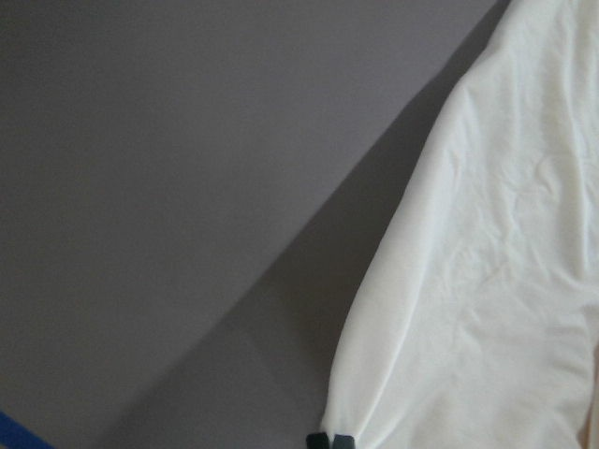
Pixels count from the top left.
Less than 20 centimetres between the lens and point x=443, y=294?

Nope

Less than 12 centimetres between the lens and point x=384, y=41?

Nope

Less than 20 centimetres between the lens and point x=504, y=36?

Nope

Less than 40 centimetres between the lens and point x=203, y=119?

Yep

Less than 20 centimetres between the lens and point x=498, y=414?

Nope

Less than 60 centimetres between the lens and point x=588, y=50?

Yep

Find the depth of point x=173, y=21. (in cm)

20.8 centimetres

